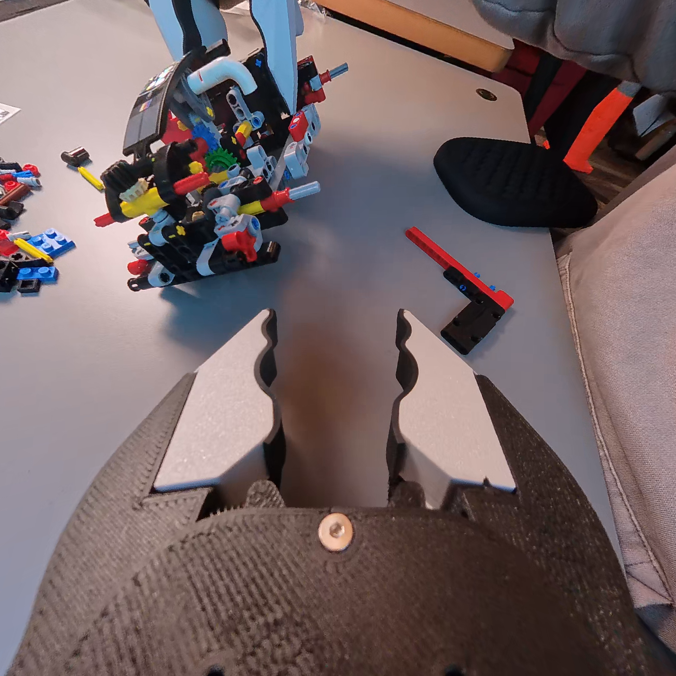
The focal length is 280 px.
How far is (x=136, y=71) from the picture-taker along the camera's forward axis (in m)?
0.281

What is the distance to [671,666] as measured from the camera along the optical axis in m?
0.154

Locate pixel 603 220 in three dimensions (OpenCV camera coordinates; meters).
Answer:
(0.232, -0.103, 0.248)

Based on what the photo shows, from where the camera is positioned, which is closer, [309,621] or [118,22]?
[309,621]

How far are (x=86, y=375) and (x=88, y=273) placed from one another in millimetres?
68

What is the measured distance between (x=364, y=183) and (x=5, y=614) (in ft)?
1.090

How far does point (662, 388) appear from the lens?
6.15 inches

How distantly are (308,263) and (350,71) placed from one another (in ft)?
1.160

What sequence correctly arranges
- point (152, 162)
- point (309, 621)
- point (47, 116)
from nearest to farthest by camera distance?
1. point (309, 621)
2. point (152, 162)
3. point (47, 116)

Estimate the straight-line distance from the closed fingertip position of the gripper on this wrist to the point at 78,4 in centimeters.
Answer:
49.5

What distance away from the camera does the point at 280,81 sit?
0.182m

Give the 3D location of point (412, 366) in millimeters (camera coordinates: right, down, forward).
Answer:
(26, 10, 98)

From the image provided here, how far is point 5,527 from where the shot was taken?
11.2 centimetres

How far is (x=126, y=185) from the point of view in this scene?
0.405 ft

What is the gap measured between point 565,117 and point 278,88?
110.4 cm

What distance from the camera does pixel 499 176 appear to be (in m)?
0.289

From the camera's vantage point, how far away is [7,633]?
10.0 centimetres

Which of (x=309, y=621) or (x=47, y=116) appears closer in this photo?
(x=309, y=621)

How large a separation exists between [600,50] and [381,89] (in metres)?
0.228

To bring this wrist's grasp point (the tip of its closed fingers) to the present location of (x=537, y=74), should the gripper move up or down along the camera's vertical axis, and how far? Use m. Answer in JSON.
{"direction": "up", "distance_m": 0.662}

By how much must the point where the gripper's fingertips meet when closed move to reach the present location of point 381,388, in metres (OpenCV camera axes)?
(0.026, 0.045, 0.022)

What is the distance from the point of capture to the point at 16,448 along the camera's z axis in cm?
12.4

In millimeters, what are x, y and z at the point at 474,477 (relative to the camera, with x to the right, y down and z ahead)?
(30, 31, 63)

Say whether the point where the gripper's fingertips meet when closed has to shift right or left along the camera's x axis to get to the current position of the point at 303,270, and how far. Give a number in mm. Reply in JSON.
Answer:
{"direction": "left", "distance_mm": 25}

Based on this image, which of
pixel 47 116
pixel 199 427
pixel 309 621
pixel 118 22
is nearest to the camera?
pixel 309 621

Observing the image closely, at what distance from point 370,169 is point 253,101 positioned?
0.426ft

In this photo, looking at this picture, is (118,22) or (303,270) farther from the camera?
(118,22)
